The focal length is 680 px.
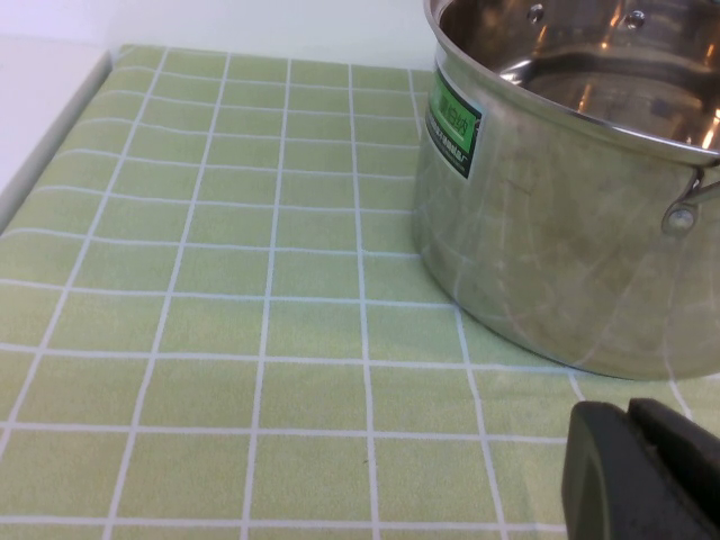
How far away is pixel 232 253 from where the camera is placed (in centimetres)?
40.3

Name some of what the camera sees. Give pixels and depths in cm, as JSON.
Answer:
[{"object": "pot", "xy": [563, 215], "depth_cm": 28.8}]

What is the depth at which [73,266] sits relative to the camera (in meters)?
0.38

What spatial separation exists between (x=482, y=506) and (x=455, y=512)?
0.48 inches

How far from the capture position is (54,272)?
376 mm

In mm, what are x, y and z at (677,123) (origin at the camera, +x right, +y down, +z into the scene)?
(213, -104, 455)

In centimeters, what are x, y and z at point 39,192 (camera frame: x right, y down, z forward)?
(-19.9, -5.4, 43.2)

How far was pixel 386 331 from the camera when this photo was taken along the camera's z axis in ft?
1.20

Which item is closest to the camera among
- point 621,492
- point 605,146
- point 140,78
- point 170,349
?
point 621,492

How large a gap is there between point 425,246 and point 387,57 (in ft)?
0.97

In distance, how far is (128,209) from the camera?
0.43 m

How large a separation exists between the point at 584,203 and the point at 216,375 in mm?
186

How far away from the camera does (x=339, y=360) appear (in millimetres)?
345

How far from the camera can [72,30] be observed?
60.7 cm

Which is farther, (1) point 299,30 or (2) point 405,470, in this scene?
(1) point 299,30

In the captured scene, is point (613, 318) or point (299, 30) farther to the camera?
point (299, 30)

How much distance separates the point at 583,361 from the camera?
1.130 ft

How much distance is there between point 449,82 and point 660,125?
220mm
